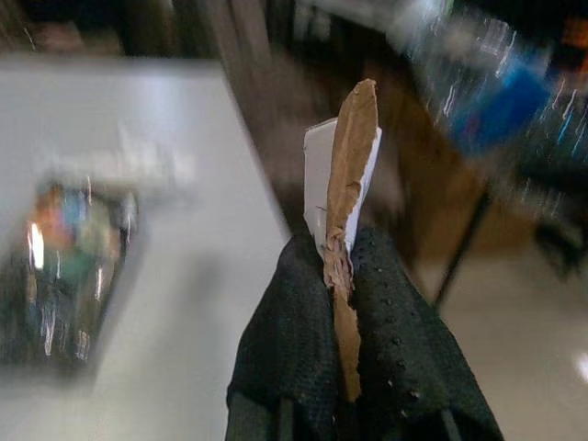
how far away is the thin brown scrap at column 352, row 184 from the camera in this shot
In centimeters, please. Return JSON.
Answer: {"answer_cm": 7.6}
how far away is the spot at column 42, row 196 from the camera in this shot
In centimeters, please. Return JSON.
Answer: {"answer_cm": 21.0}
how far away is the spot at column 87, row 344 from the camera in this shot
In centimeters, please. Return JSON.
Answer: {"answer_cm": 17.1}
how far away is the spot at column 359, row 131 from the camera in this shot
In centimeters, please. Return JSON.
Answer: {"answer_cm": 7.9}
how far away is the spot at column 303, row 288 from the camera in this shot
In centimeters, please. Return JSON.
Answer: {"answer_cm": 6.9}
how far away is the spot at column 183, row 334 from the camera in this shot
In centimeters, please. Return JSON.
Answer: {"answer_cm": 19.7}
